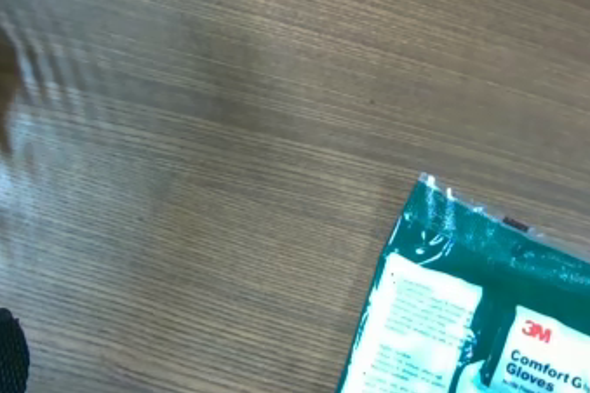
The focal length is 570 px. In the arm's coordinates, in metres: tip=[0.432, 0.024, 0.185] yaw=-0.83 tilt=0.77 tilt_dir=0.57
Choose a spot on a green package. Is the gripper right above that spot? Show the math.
Green package: at (477, 371)
Spot straight below the gripper: (253, 323)
Gap right in the picture ≈ 0.111 m
Gap up in the picture ≈ -0.022 m
Picture right, in the arm's axes = (cos(yaw), sin(yaw)) = (cos(-0.83), sin(-0.83)) = (0.675, -0.738)
Picture up, in the arm's axes = (-sin(yaw), cos(yaw)) = (0.738, 0.675)
Move = gap right × picture right + gap up × picture up = 0.111 × (0.675, -0.738) + (-0.022) × (0.738, 0.675) = (0.059, -0.097) m
Goal = tip + move = (0.432, 0.024) + (0.059, -0.097) = (0.491, -0.073) m
Length of the move = √(0.059² + (-0.097)²) = 0.114 m
Lined up (within 0.02 m)? 0.114 ≥ 0.02, so no
